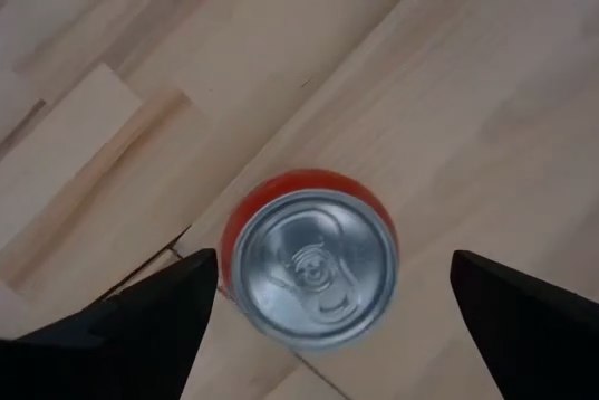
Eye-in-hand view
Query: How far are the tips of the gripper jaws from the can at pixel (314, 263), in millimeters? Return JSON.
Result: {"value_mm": 11}
